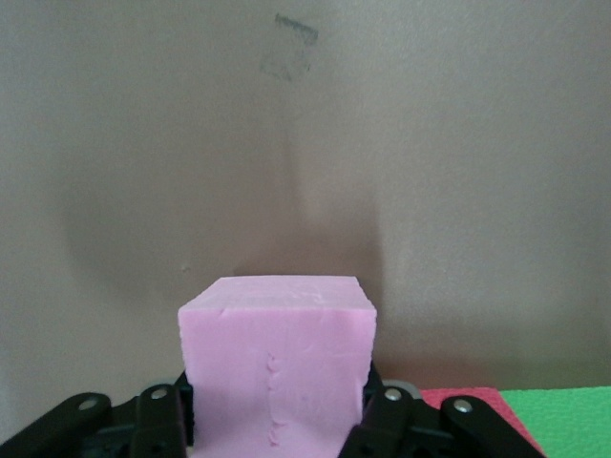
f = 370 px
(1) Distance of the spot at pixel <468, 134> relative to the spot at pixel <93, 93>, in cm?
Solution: 17.0 centimeters.
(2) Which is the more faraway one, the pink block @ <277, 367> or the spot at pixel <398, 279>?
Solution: The spot at pixel <398, 279>.
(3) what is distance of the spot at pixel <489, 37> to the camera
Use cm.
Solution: 15.4 centimeters.
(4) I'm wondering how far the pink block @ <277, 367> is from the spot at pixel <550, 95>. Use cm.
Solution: 15.6 centimeters.
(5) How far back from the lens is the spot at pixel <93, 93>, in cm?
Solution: 16.8 centimeters.
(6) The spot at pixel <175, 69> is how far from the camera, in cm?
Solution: 16.4 centimeters.
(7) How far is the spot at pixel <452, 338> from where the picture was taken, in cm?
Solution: 17.5 centimeters.
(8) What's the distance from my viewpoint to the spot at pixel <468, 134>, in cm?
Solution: 16.0 centimeters.
